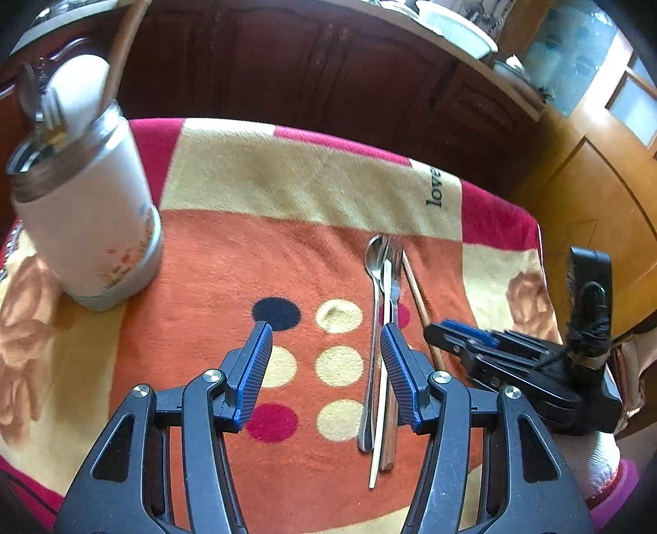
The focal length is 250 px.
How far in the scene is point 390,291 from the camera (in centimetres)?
22.7

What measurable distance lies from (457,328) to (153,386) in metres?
0.245

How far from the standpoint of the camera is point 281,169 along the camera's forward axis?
0.225m

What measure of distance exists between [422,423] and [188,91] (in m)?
1.030

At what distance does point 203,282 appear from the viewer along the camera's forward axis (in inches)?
7.07

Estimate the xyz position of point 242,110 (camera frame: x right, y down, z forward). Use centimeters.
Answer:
(-29.9, -57.2, 75.1)

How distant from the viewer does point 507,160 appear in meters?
0.864

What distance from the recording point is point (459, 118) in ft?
2.435

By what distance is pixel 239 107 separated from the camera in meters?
0.737

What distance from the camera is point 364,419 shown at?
6.29 inches

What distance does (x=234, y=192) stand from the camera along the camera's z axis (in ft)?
0.703

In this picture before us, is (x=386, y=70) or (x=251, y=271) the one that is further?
(x=386, y=70)

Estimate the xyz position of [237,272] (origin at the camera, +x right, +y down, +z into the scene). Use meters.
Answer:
(-0.069, 0.003, 0.193)

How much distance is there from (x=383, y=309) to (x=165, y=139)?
0.866 ft

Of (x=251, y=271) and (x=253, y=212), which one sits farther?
(x=253, y=212)

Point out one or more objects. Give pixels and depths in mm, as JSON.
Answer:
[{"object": "patterned blanket", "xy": [246, 255], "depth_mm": 203}]

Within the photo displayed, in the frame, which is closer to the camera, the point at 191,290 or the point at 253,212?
the point at 191,290

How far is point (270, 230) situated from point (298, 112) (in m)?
0.768
